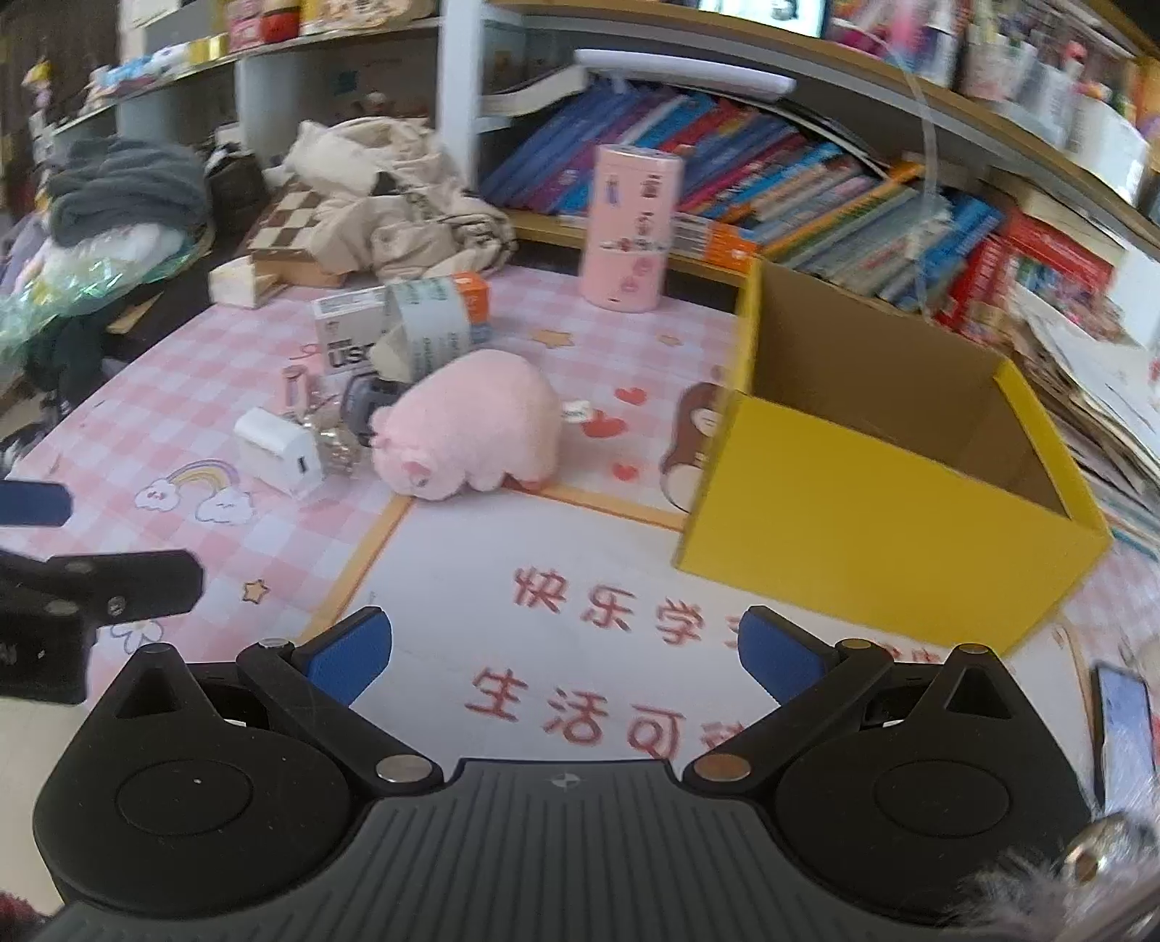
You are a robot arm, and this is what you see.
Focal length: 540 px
The breadth of the pink plush toy is about 7.6 cm.
Between the cardboard box at <888, 479> and the pink plush toy, the one closer to the camera is the cardboard box.
A ruler laid along the pink plush toy would read about 10.6 cm.
